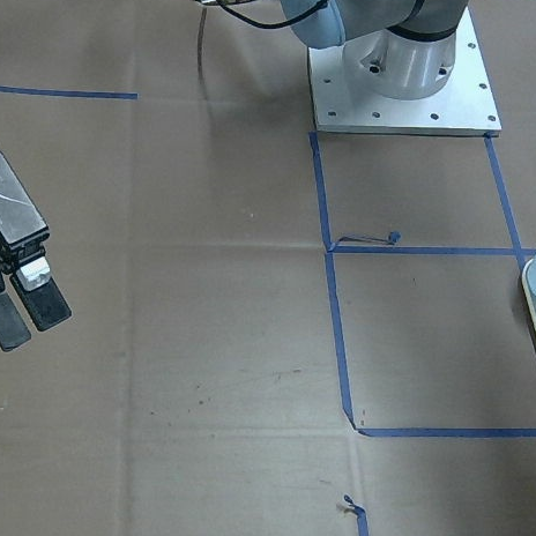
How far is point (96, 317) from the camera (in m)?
0.922
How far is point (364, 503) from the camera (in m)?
0.828
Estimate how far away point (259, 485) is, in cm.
83.1
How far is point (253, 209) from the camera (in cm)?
100.7
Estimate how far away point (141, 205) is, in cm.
99.8
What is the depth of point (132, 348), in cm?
90.2
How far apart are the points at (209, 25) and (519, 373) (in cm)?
63.2
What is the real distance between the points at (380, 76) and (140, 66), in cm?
32.9
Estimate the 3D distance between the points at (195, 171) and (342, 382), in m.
0.337
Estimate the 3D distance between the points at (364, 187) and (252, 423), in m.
0.364
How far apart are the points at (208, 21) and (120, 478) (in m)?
0.671
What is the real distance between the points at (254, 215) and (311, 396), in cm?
25.1
